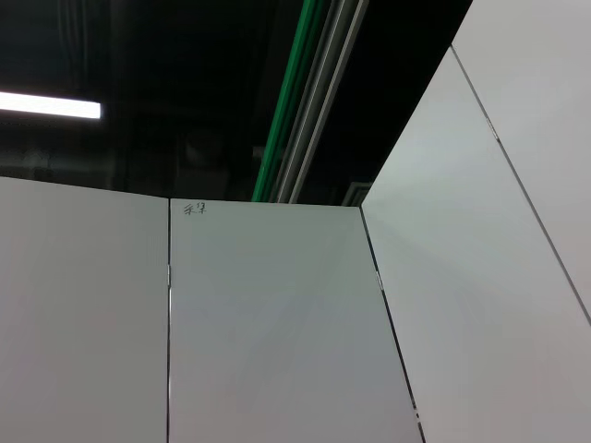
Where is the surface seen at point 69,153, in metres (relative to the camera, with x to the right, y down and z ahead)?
(-1.402, -0.421, 3.412)

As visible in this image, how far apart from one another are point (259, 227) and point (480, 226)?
473 millimetres

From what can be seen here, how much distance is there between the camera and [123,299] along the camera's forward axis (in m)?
0.957

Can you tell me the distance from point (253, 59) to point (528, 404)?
104.43 inches

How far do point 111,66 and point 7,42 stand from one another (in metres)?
0.510

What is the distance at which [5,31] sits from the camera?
2.843m

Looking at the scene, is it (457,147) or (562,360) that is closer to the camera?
(562,360)

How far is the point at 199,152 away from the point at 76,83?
0.772 metres

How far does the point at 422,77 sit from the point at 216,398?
7.288ft

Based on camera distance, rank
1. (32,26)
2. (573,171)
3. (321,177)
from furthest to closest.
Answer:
(321,177) > (32,26) > (573,171)

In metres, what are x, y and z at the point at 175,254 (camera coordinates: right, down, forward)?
(-0.234, 0.058, 1.042)

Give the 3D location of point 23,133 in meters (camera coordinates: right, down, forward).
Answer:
(-1.627, -0.526, 3.307)

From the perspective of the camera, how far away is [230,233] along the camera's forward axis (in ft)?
3.621

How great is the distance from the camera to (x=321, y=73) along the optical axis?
2.452 metres

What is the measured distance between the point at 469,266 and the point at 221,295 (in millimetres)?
438

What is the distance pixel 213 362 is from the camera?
0.929 metres

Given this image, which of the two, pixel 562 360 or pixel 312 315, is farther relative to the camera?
pixel 312 315

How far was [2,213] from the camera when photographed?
100.6cm

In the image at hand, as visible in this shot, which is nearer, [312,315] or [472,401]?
[472,401]

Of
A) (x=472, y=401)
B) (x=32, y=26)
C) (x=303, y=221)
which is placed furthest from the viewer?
(x=32, y=26)

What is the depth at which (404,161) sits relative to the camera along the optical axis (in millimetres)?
1043

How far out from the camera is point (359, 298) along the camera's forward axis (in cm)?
108.0

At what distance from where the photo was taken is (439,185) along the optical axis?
921mm
